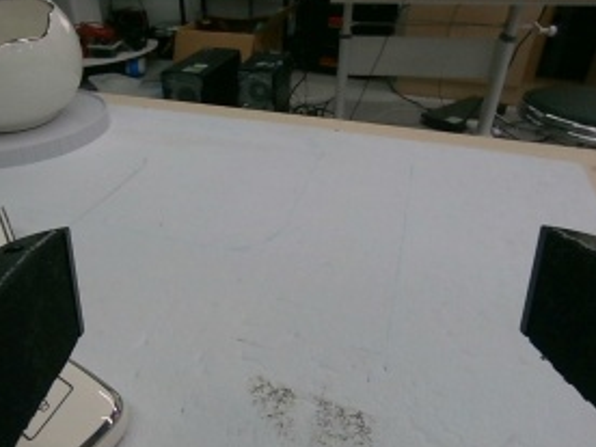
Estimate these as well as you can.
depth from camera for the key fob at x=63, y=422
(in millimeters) 156 mm
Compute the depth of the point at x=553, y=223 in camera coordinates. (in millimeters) 307 mm
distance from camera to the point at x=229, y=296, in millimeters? 237 mm
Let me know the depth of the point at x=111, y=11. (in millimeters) 2816 mm
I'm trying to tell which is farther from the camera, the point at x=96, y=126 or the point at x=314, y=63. the point at x=314, y=63
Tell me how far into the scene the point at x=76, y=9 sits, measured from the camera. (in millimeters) 2469 mm
